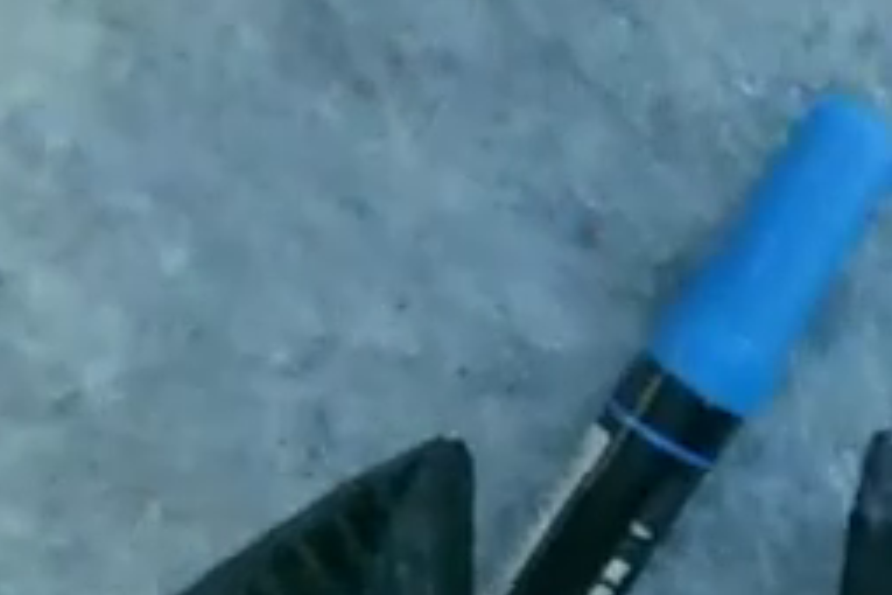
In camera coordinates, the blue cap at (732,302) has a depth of 0.124 metres.
